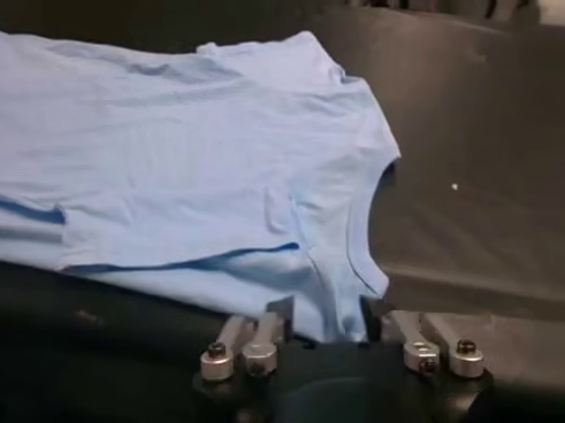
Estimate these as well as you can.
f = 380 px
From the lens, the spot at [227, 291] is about 0.274 meters away.
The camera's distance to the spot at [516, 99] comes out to 0.436 meters.
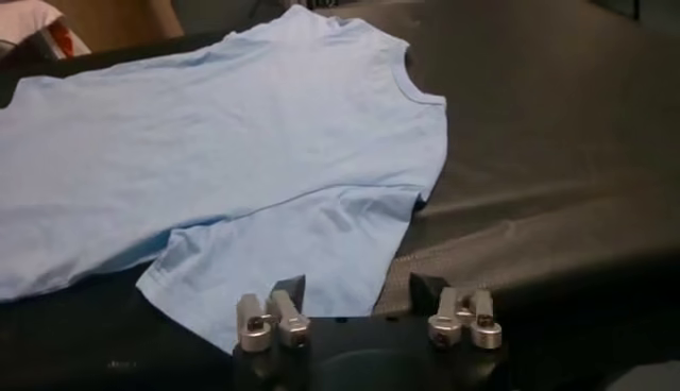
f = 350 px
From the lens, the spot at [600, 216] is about 0.245 meters away.
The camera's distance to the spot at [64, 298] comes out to 0.256 meters.
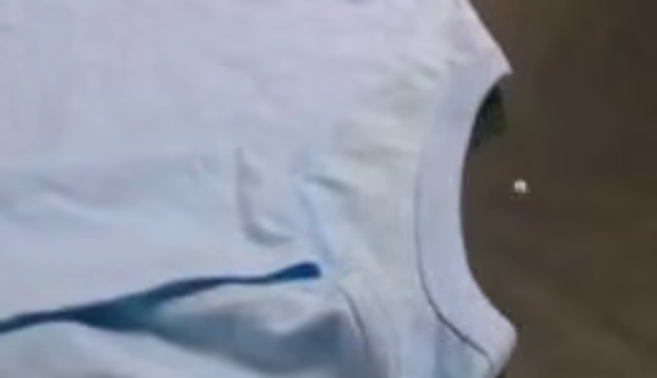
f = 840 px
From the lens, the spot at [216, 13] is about 0.394 meters away.
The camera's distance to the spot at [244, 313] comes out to 0.259 meters.
